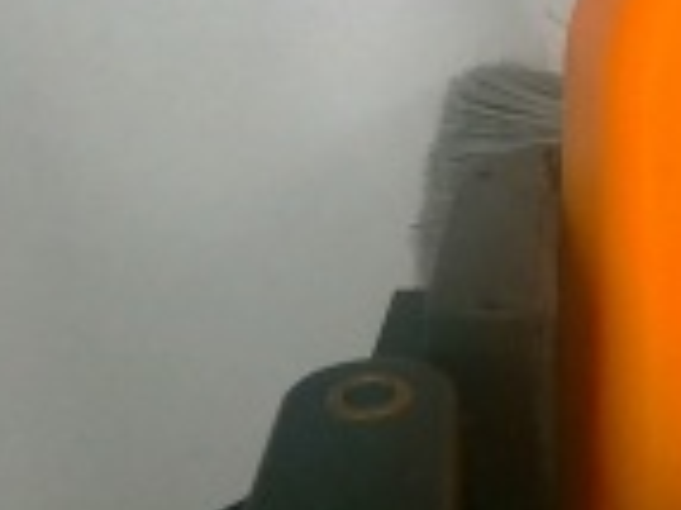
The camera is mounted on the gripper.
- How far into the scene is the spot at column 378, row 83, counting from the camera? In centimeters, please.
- 15.3 centimeters from the camera.
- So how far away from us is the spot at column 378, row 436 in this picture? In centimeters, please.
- Maybe 6.9 centimeters.
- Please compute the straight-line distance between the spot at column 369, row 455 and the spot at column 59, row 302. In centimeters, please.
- I get 9.3 centimeters.
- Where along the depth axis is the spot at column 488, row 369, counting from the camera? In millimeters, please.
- It's 74 millimeters away.
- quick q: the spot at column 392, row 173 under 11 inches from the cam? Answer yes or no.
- yes
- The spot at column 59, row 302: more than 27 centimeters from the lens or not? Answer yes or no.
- no
